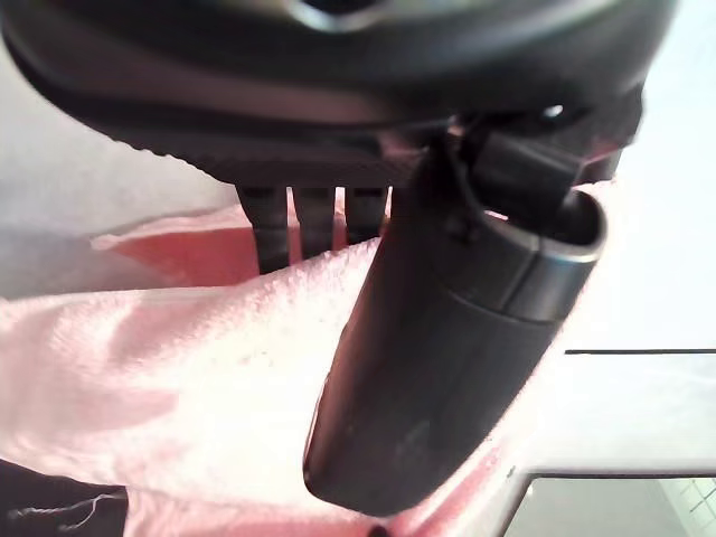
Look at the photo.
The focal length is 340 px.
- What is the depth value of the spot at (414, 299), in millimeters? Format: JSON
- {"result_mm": 49}
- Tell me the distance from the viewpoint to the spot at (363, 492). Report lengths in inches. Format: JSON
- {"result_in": 2.6}
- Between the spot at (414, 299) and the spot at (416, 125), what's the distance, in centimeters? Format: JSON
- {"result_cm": 2.7}
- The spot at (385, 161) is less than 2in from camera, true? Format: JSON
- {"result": false}
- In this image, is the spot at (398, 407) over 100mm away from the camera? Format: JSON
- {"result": false}
